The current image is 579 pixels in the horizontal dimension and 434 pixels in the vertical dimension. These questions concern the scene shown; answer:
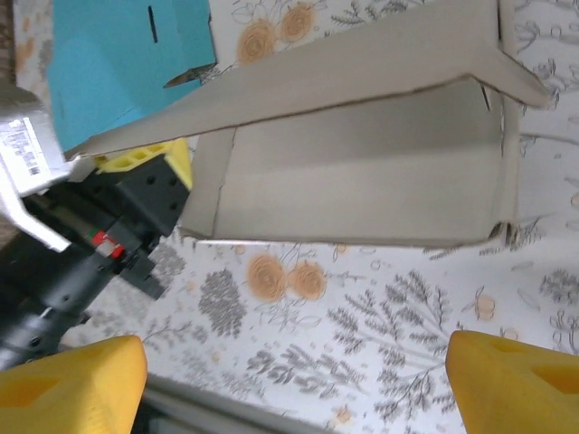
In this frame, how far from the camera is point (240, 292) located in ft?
1.022

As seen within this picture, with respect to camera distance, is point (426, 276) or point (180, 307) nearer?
point (426, 276)

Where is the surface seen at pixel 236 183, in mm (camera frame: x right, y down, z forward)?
(-48, -28, 307)

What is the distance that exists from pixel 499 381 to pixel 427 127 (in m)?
0.174

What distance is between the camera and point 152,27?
1.110 feet

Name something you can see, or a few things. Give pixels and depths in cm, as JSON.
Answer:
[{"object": "grey paper box", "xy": [362, 172], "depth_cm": 23.9}]

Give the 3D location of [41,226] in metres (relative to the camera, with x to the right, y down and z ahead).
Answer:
(-0.119, 0.005, 0.166)

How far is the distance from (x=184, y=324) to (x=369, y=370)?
0.196 metres

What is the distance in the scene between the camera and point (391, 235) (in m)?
0.227

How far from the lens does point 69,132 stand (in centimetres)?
43.6

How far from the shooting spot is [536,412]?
6.2 cm

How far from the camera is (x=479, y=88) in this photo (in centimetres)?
20.0

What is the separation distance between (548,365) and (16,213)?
0.643 feet

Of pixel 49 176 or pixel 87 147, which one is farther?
pixel 87 147

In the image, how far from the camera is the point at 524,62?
0.191 meters

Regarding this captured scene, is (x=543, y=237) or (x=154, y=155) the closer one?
(x=543, y=237)

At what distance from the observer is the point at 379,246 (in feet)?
0.782

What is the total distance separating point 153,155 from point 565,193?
0.233 meters
